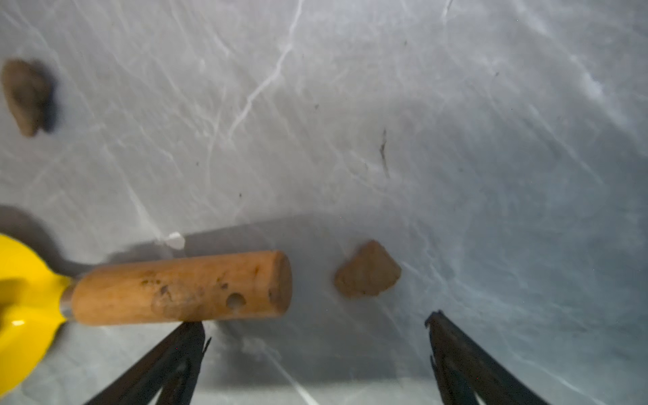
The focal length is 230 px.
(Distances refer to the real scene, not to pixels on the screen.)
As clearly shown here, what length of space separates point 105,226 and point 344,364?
0.418 feet

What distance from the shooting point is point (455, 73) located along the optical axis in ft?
0.364

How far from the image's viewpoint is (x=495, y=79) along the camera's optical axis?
0.367 feet

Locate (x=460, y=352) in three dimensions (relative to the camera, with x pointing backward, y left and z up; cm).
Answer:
(-7.6, -4.8, -4.8)

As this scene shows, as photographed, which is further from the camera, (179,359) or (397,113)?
(397,113)

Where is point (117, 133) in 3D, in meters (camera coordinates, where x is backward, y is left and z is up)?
(-0.104, 0.091, 0.028)

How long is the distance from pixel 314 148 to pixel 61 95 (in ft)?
0.383

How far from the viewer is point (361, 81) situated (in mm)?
109

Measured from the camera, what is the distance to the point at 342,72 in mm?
108

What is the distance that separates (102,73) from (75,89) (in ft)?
0.046

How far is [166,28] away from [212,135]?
0.163ft

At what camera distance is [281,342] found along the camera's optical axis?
10.9 centimetres

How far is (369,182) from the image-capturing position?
0.359ft

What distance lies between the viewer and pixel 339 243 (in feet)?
0.358

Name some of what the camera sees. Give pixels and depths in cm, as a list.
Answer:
- wooden handle [183,286]: 8.3 cm

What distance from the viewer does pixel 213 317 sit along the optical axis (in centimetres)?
8.4

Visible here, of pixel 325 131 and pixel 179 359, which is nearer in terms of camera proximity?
pixel 179 359
